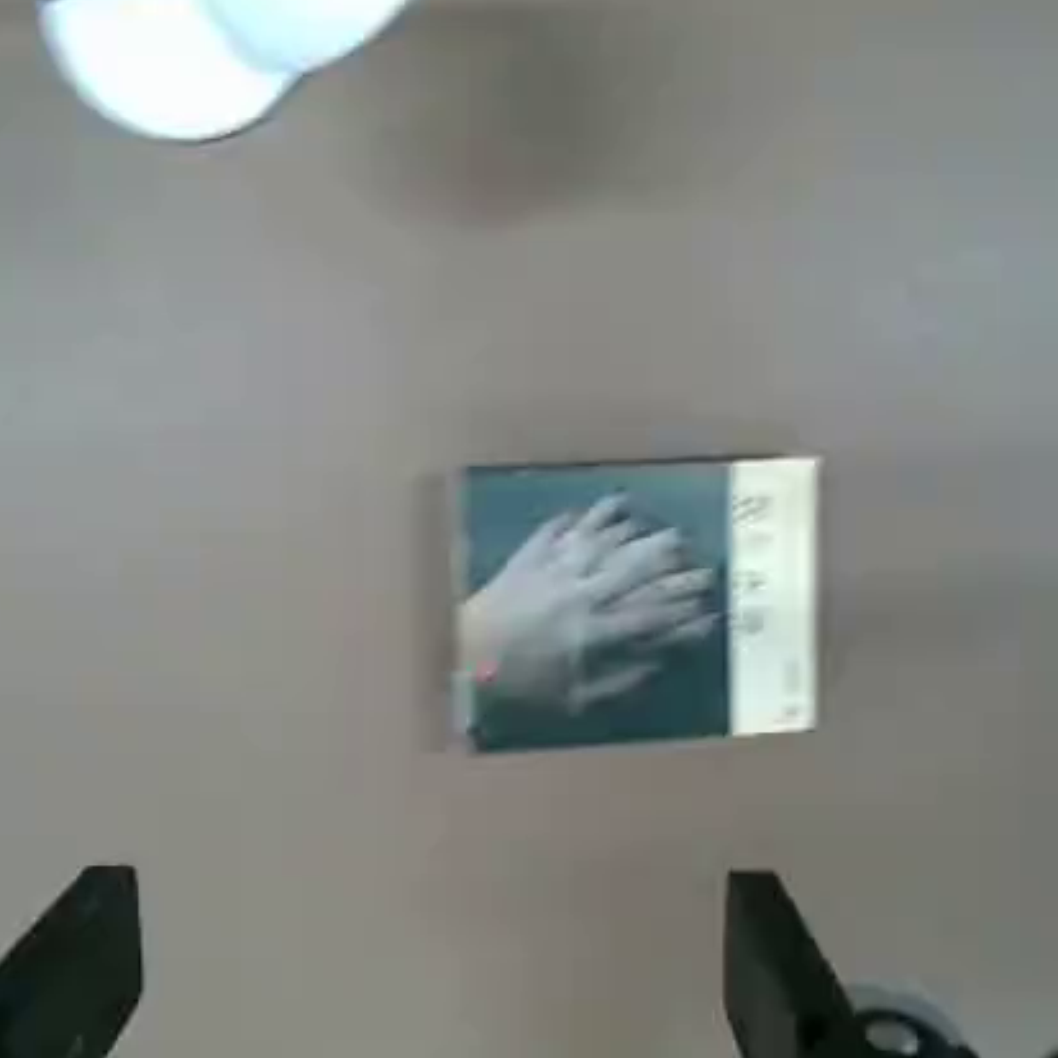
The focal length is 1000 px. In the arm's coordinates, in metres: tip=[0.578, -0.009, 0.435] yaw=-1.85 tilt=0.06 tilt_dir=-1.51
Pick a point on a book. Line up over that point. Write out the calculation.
Book: pixel (636, 603)
Where the gripper would land: (447, 568)
Gap right in the picture ≈ 0.108 m
Gap up in the picture ≈ -0.019 m
Picture right, in the arm's axes = (cos(yaw), sin(yaw)) = (cos(-1.85), sin(-1.85)) = (-0.276, -0.961)
Picture up, in the arm's axes = (-sin(yaw), cos(yaw)) = (0.961, -0.276)
Move = gap right * picture right + gap up * picture up = 0.108 * (-0.276, -0.961) + (-0.019) * (0.961, -0.276) = (-0.048, -0.099) m
New position = tip + move = (0.578, -0.009) + (-0.048, -0.099) = (0.530, -0.108) m
Distance to move = sqrt((-0.048)^2 + (-0.099)^2) = 0.110 m
Lined up already (within 0.02 m)? 0.110 >= 0.02, so no
